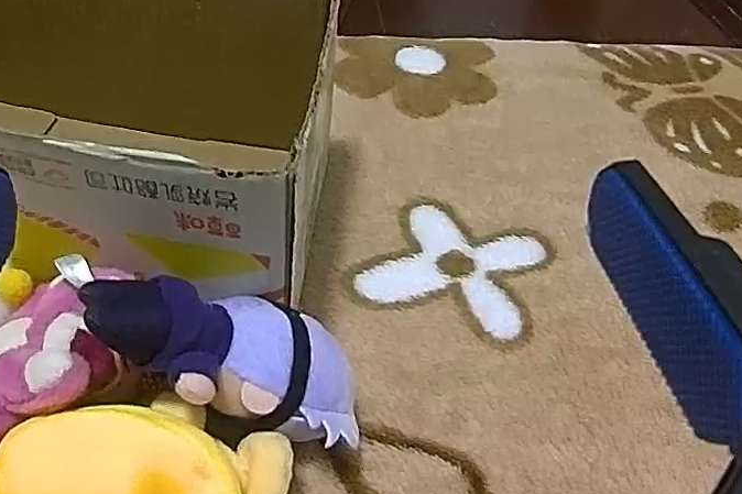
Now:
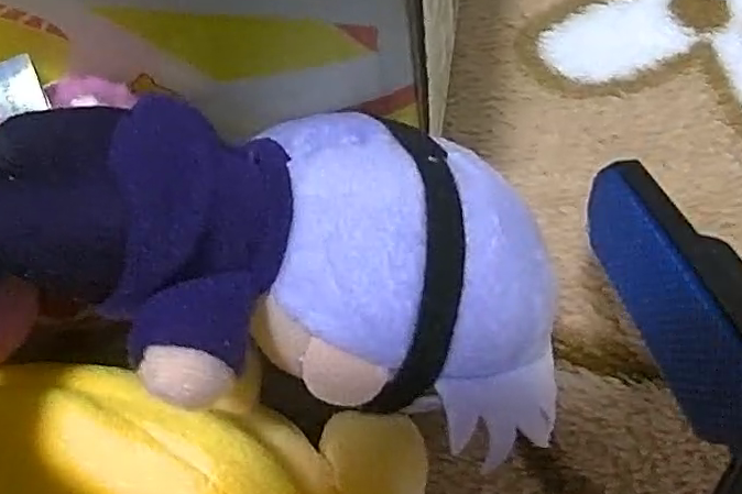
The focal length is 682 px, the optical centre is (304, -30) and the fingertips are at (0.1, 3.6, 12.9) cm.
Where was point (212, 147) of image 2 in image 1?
[201, 298]
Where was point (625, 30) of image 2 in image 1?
[407, 274]
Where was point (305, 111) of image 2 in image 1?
[231, 294]
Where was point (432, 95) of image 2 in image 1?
[292, 296]
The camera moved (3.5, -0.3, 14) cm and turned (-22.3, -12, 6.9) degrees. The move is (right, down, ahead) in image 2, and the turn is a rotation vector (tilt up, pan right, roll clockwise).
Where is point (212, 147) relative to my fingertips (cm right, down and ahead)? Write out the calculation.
Same point in image 1: (201, 298)
Lens distortion: significant, but it mostly cancels in the depth
With the camera's turn undone = (201, 298) rotated by (22.3, 12, -6.9) degrees = (370, 10)
Disparity in x = 370 - 212 = 158 px
Pixels from centre = 370 - 304 = 66 px
Depth = (focal length · move right - pixels from centre · move ahead) / disparity = (682 · 3.5 - 66 · 14) / 158 = (2387 - 924) / 158 = 1463 / 158 = 9.3 cm
Right of the camera = (x - centre x) · depth / focal length = (212 - 304) · 9.3 / 682 = -1.3 cm
Down from the camera = (y - centre y) · depth / focal length = (147 - (-30)) · 9.3 / 682 = 2.4 cm
From the fingertips = (right, down, depth) - fingertips = (-1.3, 2.4, 9.3) - (0.1, 3.6, 12.9) = (-1.4, -1.2, -3.6) cm
Would closing now pinch that exact spot? no
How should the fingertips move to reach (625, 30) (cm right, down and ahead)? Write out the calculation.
Same point in image 1: (407, 274)
Lens distortion: too large to triangulate
Estimated depth ≈ 17.7 cm
Right of the camera ≈ 9.1 cm
Down from the camera ≈ 1.7 cm
From the fingertips = (right, down, depth) - fingertips = (9.1, 1.7, 17.7) - (0.1, 3.6, 12.9) = (9.0, -1.9, 4.8) cm
Would closing now pinch that exact spot? no
